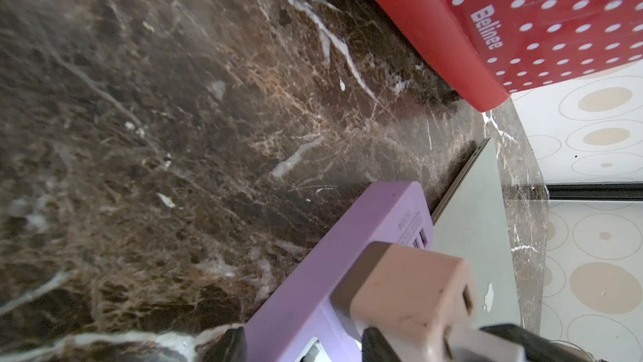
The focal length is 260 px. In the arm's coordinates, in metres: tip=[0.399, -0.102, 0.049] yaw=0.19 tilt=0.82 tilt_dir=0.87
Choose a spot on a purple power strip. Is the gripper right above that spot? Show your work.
Purple power strip: at (295, 325)
Spot straight below the gripper: (274, 324)
Error right in the picture: about 0.007 m
Error up in the picture: about 0.000 m
Picture right, in the arm's axes = (cos(yaw), sin(yaw)) = (cos(0.19), sin(0.19)) = (0.982, 0.189)
Picture up, in the arm's axes = (-sin(yaw), cos(yaw)) = (-0.189, 0.982)
Move = error right * picture right + error up * picture up = 0.007 * (0.982, 0.189) + 0.000 * (-0.189, 0.982) = (0.007, 0.001) m
Target = tip + move = (0.399, -0.102) + (0.007, 0.001) = (0.406, -0.101) m
Distance to move = sqrt(0.007^2 + 0.001^2) = 0.007 m
Lined up (within 0.02 m)? 0.007 < 0.02, so yes
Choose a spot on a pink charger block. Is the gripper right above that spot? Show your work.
Pink charger block: at (412, 298)
Spot straight below the gripper: (274, 324)
Error right in the picture: about 0.031 m
Error up in the picture: about 0.015 m
Picture right, in the arm's axes = (cos(yaw), sin(yaw)) = (cos(0.19), sin(0.19)) = (0.982, 0.189)
Picture up, in the arm's axes = (-sin(yaw), cos(yaw)) = (-0.189, 0.982)
Move = error right * picture right + error up * picture up = 0.031 * (0.982, 0.189) + 0.015 * (-0.189, 0.982) = (0.028, 0.021) m
Target = tip + move = (0.399, -0.102) + (0.028, 0.021) = (0.427, -0.081) m
Distance to move = sqrt(0.028^2 + 0.021^2) = 0.035 m
Lined up (within 0.02 m)? 0.035 >= 0.02, so no
